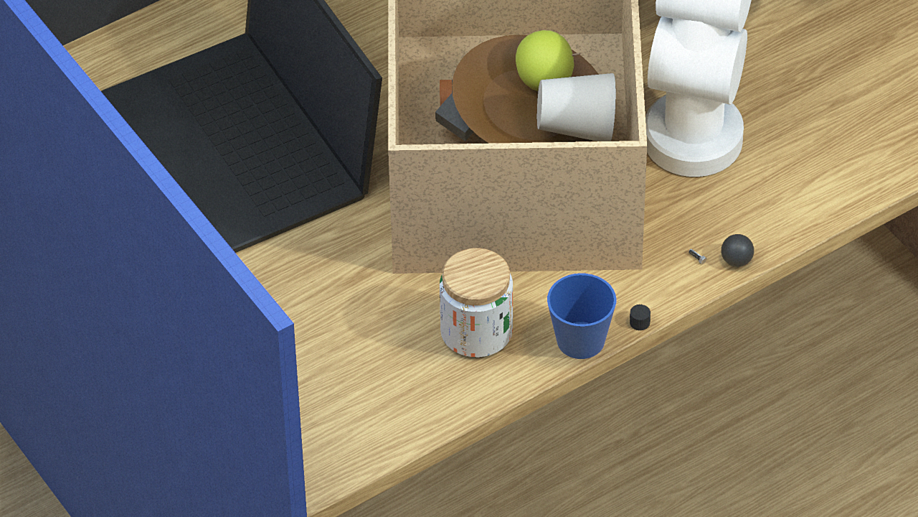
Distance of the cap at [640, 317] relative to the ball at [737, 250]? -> Around 0.15 m.
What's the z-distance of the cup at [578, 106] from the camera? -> It's 4.53 m away.
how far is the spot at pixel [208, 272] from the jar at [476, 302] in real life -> Around 0.38 m, point to point.
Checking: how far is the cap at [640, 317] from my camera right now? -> Approximately 4.47 m.
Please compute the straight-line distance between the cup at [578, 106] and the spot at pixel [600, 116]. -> About 0.03 m.
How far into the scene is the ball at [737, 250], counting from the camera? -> About 4.52 m.
